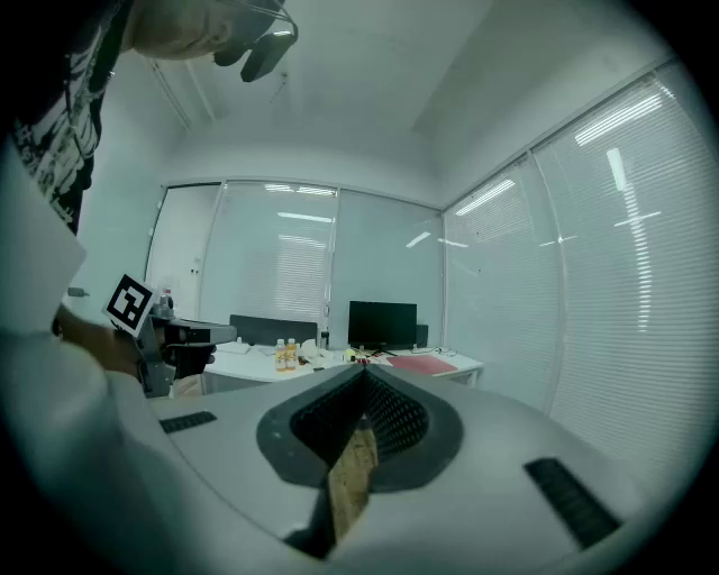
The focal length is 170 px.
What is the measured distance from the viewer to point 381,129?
72.35 inches

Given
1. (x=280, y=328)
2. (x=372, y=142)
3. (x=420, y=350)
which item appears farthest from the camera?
(x=372, y=142)

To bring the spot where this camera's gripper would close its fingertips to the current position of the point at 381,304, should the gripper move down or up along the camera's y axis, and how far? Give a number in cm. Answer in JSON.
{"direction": "down", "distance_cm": 12.2}

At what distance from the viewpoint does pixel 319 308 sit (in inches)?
59.76

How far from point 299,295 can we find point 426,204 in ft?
5.71

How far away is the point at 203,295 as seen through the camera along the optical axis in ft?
4.23

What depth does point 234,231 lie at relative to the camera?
1.41m

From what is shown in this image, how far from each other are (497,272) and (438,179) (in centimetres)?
152.3

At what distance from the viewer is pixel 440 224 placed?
1.89m

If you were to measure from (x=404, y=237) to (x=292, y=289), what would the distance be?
1259 millimetres

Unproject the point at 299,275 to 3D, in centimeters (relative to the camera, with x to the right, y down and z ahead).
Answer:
(-57.9, -8.6, 150.7)

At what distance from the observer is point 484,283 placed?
129.4 centimetres

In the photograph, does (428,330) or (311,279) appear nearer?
(311,279)

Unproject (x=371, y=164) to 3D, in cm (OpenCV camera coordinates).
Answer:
(10.7, -142.9, 176.2)

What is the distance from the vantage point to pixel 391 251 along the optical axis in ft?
5.63

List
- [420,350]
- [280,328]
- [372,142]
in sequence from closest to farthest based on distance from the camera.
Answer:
[280,328] < [420,350] < [372,142]

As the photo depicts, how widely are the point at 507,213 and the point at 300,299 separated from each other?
75.36 inches

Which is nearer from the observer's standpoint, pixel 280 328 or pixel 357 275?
pixel 280 328

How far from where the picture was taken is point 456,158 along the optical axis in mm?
1578

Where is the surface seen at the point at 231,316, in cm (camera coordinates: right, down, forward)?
(-117.6, 28.2, 130.1)

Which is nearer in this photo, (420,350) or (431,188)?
(420,350)

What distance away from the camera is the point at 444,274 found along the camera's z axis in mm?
1814

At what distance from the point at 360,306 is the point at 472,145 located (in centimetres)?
206.7

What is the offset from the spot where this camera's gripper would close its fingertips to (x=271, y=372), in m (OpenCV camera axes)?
(-0.566, 0.498, 0.820)

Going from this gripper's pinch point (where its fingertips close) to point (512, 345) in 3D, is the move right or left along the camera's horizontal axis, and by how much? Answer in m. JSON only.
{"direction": "right", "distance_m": 1.116}

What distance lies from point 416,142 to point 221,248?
2793 mm

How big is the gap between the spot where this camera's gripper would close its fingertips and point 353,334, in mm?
1344
